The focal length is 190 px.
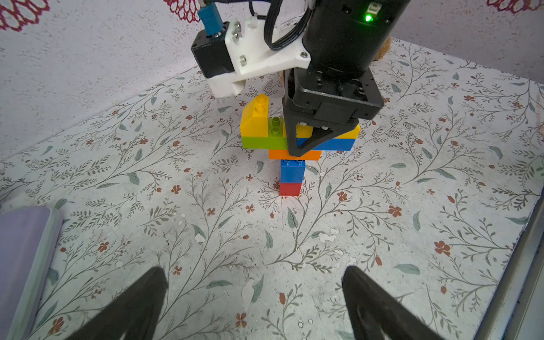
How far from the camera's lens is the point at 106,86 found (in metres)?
0.470

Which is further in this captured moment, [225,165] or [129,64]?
[129,64]

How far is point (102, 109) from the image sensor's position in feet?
1.603

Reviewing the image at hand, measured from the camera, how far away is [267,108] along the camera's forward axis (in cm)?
19.4

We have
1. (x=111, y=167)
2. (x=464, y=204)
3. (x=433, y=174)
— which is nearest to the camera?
(x=464, y=204)

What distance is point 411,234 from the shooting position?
0.257m

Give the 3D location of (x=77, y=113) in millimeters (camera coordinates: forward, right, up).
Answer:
(460, -439, 122)

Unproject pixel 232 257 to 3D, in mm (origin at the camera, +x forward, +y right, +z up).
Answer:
(260, -37, -115)

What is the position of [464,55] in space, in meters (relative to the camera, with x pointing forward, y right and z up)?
(0.493, 0.534, 0.271)

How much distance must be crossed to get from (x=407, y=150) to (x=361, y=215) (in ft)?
0.500

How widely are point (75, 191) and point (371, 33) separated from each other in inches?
18.78

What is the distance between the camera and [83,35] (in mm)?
395

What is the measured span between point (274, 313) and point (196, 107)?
0.398m

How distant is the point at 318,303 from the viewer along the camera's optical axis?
224mm

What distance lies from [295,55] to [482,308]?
31.9cm

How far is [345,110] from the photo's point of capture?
14.8 cm

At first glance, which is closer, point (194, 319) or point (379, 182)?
point (194, 319)

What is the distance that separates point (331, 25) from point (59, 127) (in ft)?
2.016

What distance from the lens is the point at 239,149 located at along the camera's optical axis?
36.3 centimetres

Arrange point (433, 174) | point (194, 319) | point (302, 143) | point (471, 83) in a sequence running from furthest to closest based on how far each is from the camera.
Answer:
point (471, 83)
point (433, 174)
point (194, 319)
point (302, 143)

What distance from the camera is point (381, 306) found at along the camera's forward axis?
0.068 m

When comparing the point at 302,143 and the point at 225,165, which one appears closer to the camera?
the point at 302,143

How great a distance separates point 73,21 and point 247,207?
1.598 ft
